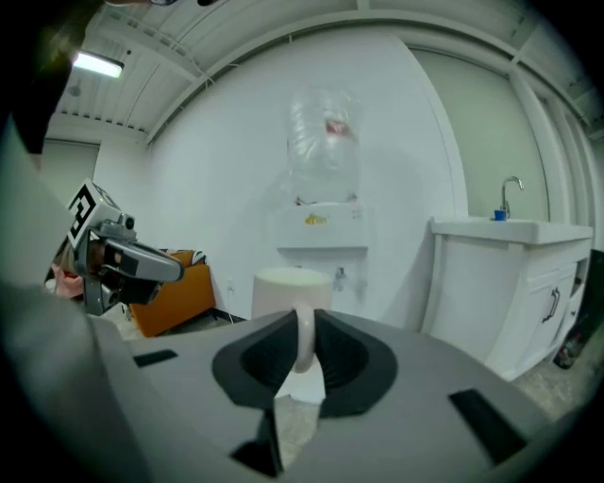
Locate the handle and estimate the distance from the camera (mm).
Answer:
(305, 339), 100 mm

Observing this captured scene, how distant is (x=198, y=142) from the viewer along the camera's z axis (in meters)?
1.04

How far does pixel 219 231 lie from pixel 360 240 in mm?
1069

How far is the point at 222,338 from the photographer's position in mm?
57

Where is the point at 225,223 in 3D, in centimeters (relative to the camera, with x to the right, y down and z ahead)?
(-60.5, -13.0, 99.5)

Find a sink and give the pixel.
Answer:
[500, 274]

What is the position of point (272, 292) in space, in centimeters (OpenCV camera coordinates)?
(-3.0, 4.8, 12.4)

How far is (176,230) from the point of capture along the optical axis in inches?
49.56

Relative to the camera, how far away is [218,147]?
95.7 cm

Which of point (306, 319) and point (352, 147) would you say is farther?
point (352, 147)

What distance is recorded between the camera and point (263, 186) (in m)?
0.86

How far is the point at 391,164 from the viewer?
0.61m

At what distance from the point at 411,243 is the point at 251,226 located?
0.95m

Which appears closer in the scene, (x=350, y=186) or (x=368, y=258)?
(x=368, y=258)

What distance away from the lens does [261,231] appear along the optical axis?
2.931 feet

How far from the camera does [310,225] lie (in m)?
0.36

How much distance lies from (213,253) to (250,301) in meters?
0.51

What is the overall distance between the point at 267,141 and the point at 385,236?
92.0cm

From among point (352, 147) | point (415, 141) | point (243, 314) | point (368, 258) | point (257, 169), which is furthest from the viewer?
point (243, 314)
